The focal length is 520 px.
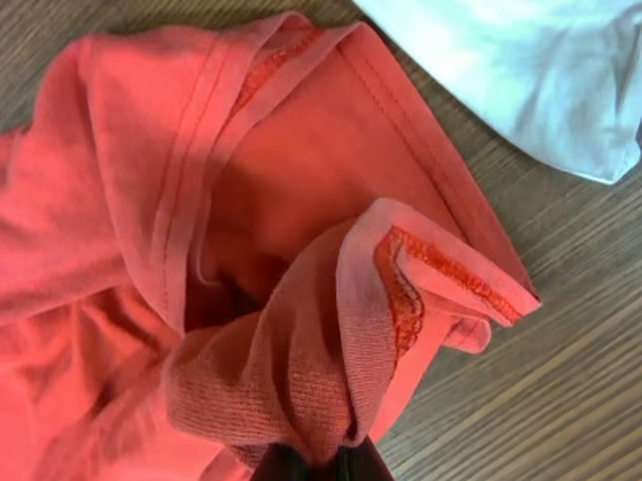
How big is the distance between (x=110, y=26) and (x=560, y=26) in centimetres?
16.7

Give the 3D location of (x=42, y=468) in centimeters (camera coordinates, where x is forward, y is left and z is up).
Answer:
(23.9, 12.9, -10.6)

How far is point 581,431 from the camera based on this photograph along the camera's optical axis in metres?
0.23

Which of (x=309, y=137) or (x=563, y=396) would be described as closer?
(x=309, y=137)

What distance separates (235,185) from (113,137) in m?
0.05

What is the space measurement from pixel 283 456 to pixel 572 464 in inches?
8.21

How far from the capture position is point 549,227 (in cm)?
20.8

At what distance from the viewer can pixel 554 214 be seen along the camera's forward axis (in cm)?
20.6

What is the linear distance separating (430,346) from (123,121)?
0.480 feet

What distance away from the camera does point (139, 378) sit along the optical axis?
8.91 inches

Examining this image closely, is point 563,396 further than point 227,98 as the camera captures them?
Yes

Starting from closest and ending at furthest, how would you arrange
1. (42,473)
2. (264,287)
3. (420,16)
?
(420,16) → (264,287) → (42,473)

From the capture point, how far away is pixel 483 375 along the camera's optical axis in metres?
0.23

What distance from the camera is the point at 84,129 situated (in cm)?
20.2

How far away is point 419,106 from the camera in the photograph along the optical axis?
7.76 inches

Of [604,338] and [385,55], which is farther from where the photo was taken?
[604,338]

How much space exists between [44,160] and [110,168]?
0.03 metres

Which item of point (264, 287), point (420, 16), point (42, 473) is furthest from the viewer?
point (42, 473)

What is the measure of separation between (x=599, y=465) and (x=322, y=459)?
0.680ft

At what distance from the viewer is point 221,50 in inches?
7.36

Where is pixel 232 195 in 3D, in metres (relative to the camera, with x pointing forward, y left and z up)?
(0.206, 0.035, 0.018)

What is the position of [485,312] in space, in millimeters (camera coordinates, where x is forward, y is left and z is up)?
(201, -64, -28)

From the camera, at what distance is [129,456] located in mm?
210
